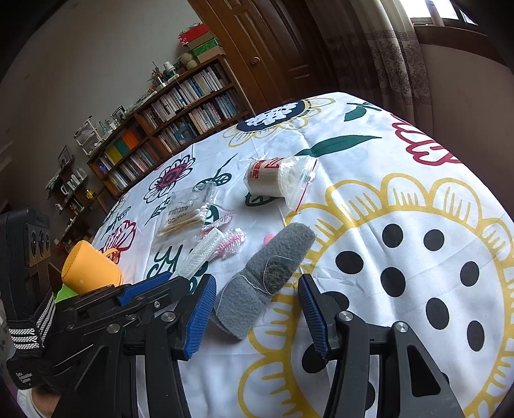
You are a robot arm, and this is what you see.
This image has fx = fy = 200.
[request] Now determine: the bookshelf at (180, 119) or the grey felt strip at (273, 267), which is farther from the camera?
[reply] The bookshelf
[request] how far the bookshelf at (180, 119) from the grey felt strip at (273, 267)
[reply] About 1634mm
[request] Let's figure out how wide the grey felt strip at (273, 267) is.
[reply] About 29mm
